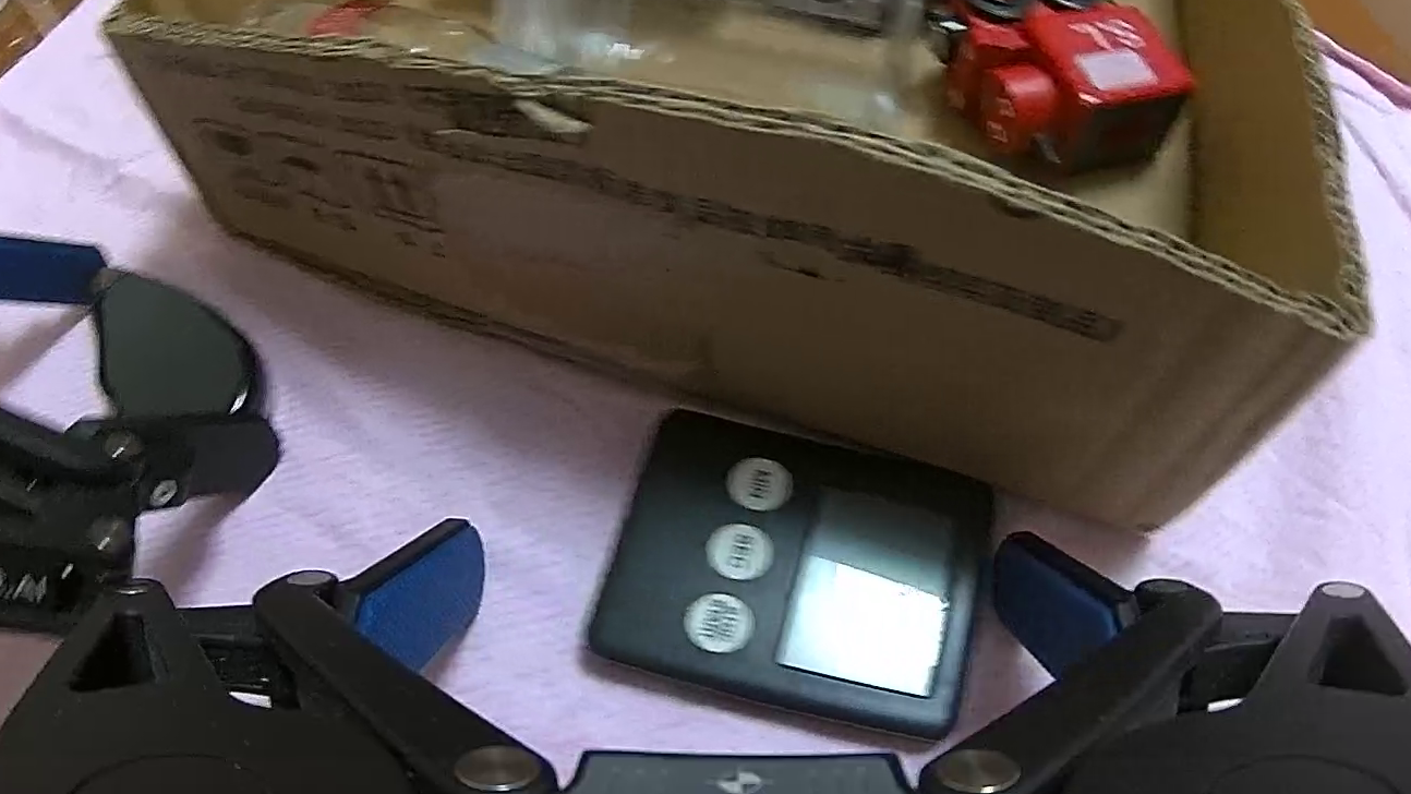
- If your backpack had only a little room left, which would be easier to squeeze in: the small black digital timer near column 781, row 569 or the box near column 1090, row 343?
- the small black digital timer
- On a crowded shelf, which would be harder to squeeze into a gap, the box near column 1090, row 343 or the small black digital timer near column 781, row 569?
- the box
